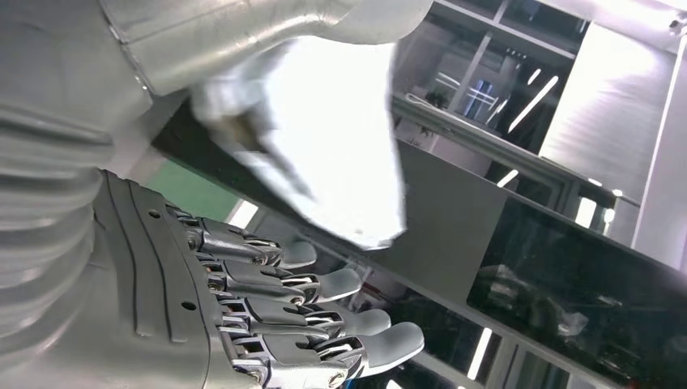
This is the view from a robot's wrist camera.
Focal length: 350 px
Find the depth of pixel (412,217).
about 14.9 inches

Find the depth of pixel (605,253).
about 14.3 inches

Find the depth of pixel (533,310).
about 13.6 inches

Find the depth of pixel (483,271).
about 14.1 inches

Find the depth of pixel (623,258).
about 14.2 inches

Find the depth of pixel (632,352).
about 13.2 inches

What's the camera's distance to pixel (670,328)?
about 13.4 inches

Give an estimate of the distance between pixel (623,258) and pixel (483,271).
about 5.9 inches

